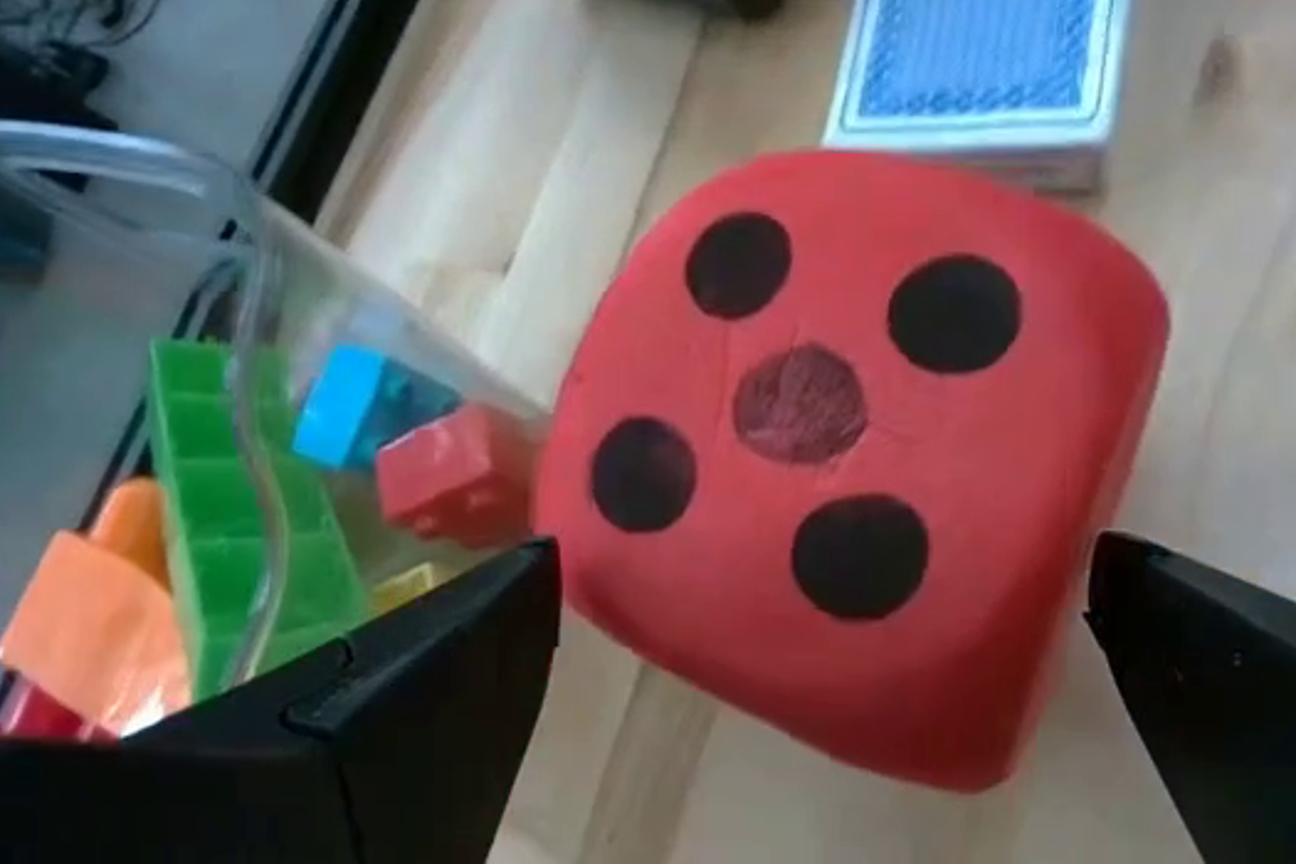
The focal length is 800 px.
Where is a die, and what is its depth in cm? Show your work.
Location: (823, 445)
Edges: (740, 706), (944, 168)
Apparent span = √((944 − 740)² + (706 − 168)²) = 575 px
Actual span ≈ 7.6 cm
Distance from the camera = focal length × actual span ÷ apparent span = 800 × 7.6 ÷ 575 = 10.6 cm
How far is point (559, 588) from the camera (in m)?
0.106
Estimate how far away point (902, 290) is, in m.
0.104
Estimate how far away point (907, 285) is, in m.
0.104
